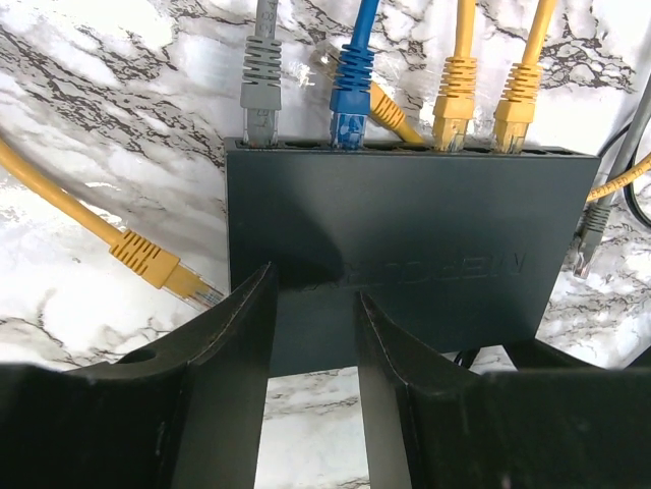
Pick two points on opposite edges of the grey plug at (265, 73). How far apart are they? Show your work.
True size ≈ 1.2 cm
Edges: (243, 73), (281, 73)
Size in the image = 281 − 243 = 38 px
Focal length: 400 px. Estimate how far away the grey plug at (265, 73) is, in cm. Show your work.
Depth = focal length × true size / size in the image = 400 × 1.2 / 38 = 12.6 cm
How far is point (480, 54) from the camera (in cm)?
17.1
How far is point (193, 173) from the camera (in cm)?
15.5
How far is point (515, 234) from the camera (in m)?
0.178
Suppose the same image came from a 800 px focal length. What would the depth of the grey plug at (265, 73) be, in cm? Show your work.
Depth = focal length × true size / size in the image = 800 × 1.2 / 38 = 25.3 cm
